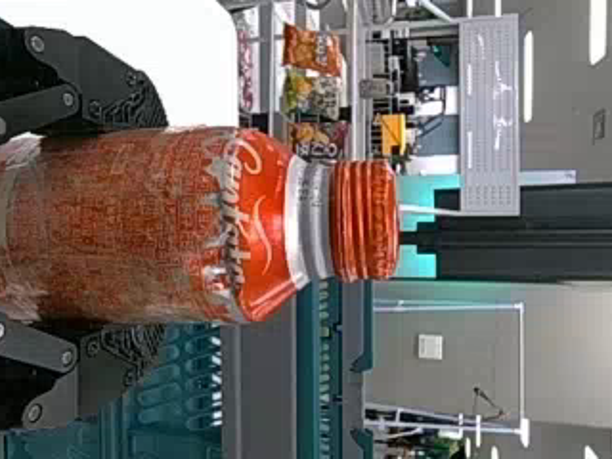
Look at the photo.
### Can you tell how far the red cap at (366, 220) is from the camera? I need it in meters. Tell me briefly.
0.12 m from the camera.

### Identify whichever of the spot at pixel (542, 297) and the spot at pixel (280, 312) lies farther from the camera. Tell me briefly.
The spot at pixel (542, 297).

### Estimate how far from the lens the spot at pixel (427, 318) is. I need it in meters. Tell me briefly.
Close to 2.21 m.

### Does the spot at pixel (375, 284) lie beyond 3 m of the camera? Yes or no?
No

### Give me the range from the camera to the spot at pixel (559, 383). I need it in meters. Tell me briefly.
2.02 m or so.

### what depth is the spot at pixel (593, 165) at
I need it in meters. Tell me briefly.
Estimated at 3.78 m.

